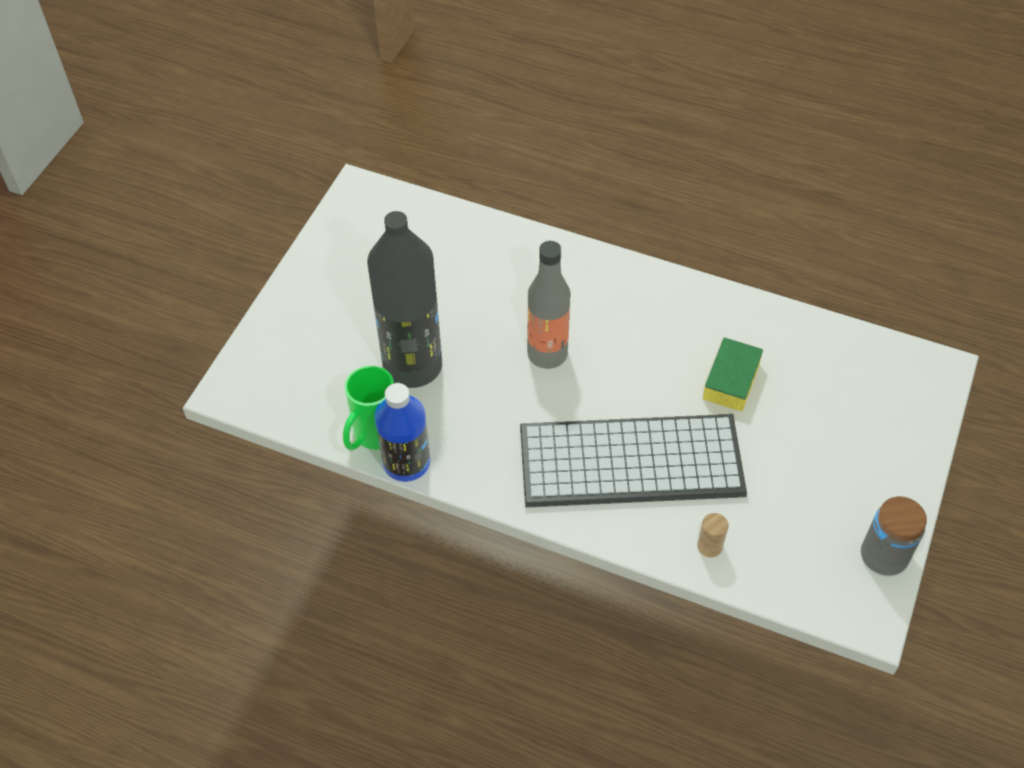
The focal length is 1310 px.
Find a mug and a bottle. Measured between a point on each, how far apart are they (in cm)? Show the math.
Mug: pixel (364, 414), depth ≈ 175.4 cm
Bottle: pixel (402, 435), depth ≈ 170.0 cm
Offset across the image ≈ 6.1 cm
Depth offset = 175.4 - 170.0 = 5.4 cm
Total distance = √(offset across the image² + depth offset²) = √(6.1² + 5.4²) = 8.1 cm
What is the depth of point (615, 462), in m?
1.79
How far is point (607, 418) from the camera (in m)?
1.85
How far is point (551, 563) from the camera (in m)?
2.54
